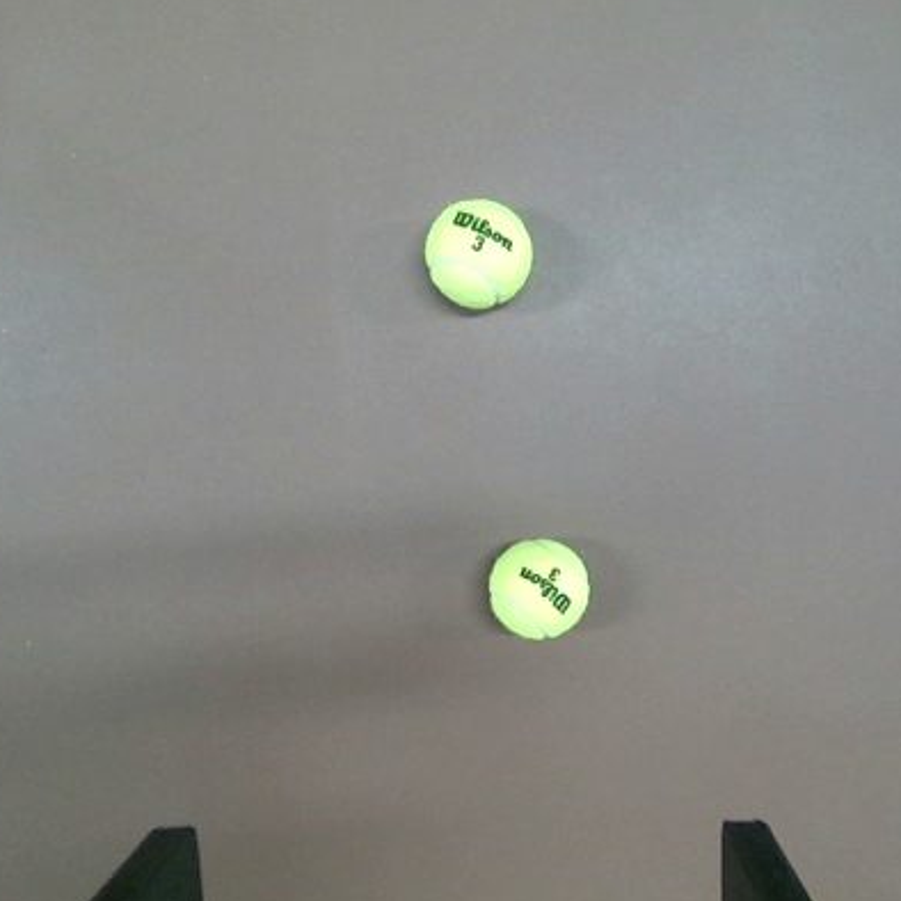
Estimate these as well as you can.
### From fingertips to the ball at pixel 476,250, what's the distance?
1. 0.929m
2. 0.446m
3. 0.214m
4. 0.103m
2

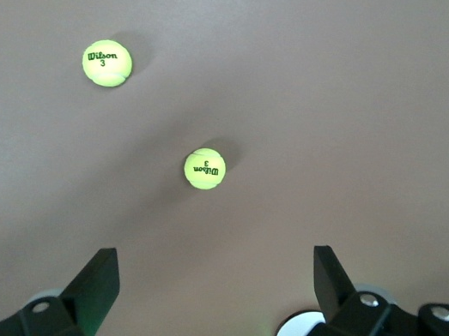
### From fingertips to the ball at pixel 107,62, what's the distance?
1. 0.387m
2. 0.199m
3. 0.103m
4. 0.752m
1

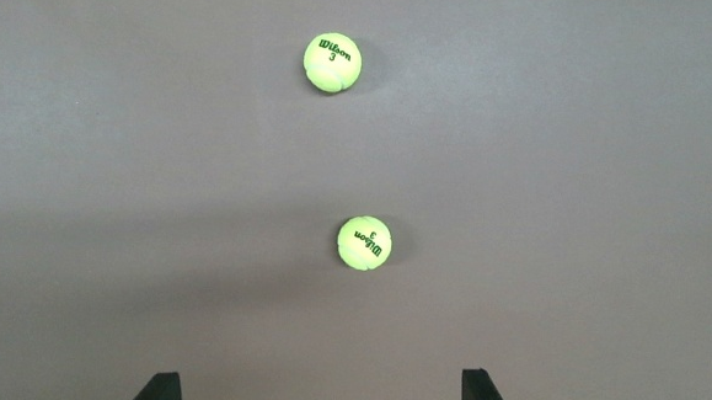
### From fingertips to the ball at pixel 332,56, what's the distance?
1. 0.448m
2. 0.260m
1

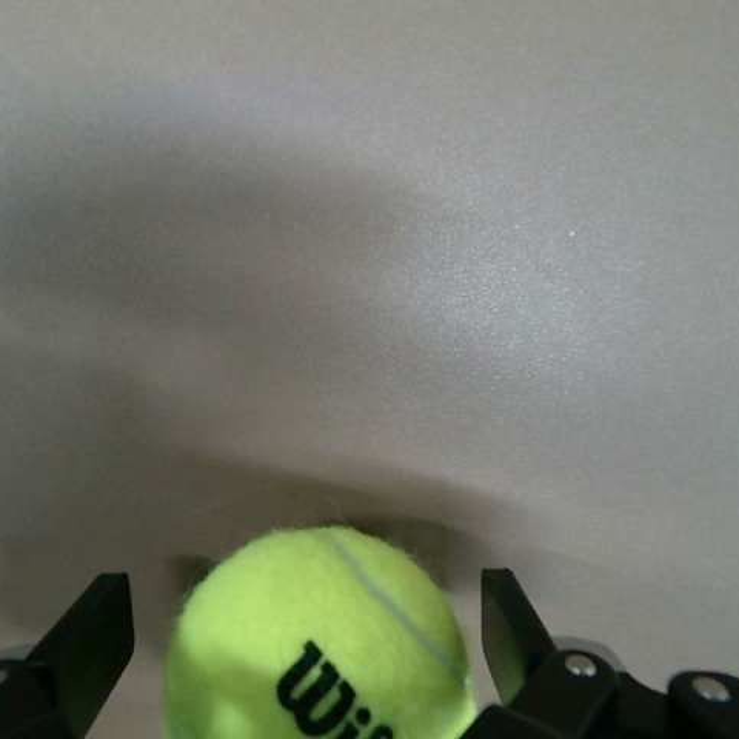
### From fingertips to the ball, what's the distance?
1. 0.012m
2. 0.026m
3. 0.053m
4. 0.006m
3

